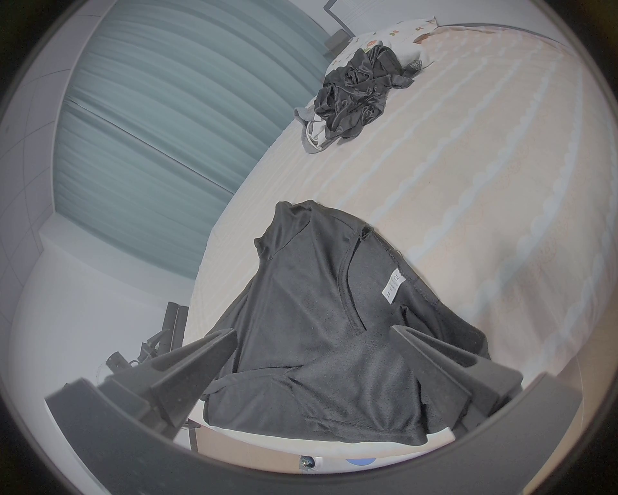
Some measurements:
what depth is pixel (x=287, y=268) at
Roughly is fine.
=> 294 mm
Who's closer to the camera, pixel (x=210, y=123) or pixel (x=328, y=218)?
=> pixel (x=328, y=218)
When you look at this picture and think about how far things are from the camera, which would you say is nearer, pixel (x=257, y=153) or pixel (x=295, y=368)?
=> pixel (x=295, y=368)
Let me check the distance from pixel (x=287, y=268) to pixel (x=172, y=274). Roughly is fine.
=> 2753 mm
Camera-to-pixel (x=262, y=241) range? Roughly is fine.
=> 409 mm
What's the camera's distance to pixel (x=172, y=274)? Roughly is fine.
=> 2087 mm
